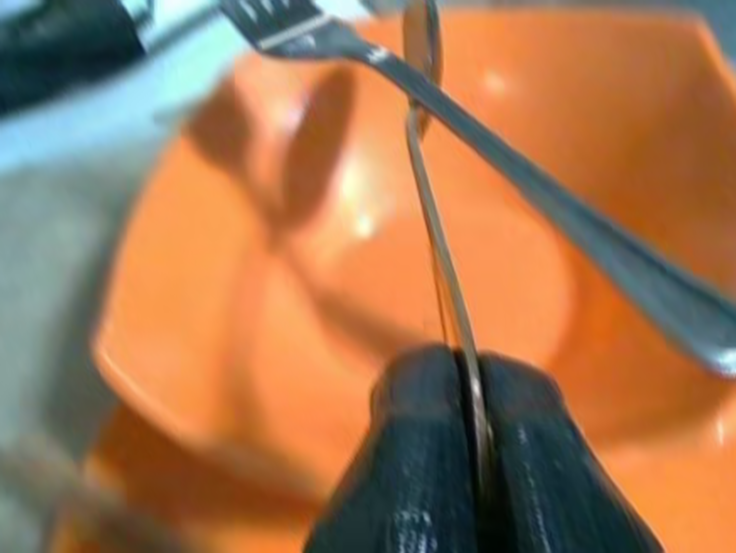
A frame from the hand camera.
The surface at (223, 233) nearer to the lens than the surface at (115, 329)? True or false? False.
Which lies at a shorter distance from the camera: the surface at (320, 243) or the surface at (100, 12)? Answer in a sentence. The surface at (320, 243) is in front.
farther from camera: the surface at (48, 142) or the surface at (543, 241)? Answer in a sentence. The surface at (48, 142) is farther.
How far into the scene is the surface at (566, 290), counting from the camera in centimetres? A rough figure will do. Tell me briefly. Roughly 24 cm from the viewpoint.
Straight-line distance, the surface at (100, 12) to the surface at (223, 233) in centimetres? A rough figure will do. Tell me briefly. ~25 cm
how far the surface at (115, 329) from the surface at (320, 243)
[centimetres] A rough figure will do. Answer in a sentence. It's about 9 cm.
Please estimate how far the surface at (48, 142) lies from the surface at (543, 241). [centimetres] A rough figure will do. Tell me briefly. ~27 cm
